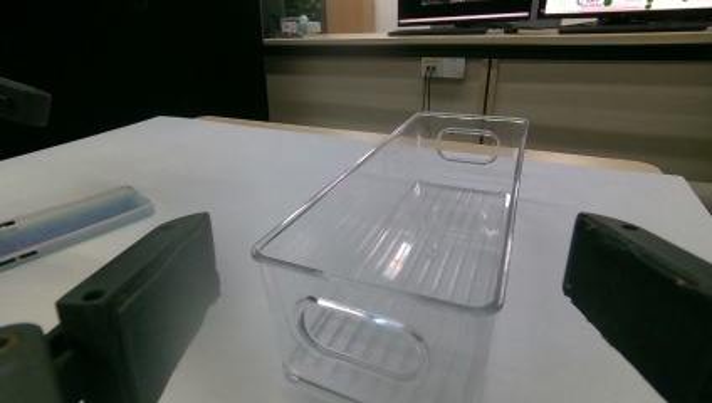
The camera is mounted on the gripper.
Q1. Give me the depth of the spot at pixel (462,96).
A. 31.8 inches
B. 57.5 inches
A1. B. 57.5 inches

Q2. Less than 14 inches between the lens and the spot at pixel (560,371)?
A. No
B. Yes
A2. B. Yes

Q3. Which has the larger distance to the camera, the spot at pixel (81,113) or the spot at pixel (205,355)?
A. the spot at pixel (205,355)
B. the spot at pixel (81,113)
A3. B. the spot at pixel (81,113)

